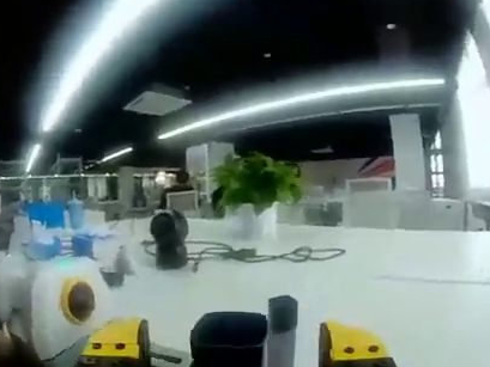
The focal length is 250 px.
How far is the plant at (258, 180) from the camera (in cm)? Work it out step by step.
Physical size: about 27.4 cm
Endpoints: (222, 189), (297, 172)
Size in pixels = sqrt((297 - 222)^2 + (189 - 172)^2) = 77 px
Distance from the camera = focal length * physical size / size in pixels = 250 * 27.4 / 77 = 89.0 cm
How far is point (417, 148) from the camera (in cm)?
366.5
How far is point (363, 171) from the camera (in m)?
4.370
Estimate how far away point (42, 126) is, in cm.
345.2
